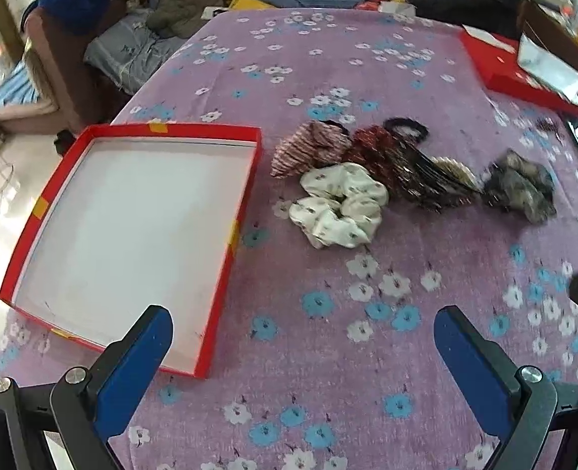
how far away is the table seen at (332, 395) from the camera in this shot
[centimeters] Approximately 21.6 centimeters.
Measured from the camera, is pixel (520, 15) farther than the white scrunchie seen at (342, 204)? Yes.
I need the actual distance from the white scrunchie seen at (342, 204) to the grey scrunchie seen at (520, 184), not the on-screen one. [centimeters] Approximately 18.6 centimeters.
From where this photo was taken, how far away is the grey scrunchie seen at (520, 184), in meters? Approximately 0.240 meters.
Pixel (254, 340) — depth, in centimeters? Approximately 24.4 centimeters.
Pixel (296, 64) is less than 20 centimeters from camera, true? No.
